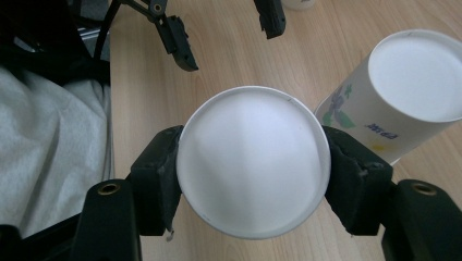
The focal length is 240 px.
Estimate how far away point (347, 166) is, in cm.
6.8
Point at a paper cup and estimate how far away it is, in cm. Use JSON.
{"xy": [393, 104], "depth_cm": 11.7}
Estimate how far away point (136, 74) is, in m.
0.344
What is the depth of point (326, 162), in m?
0.073
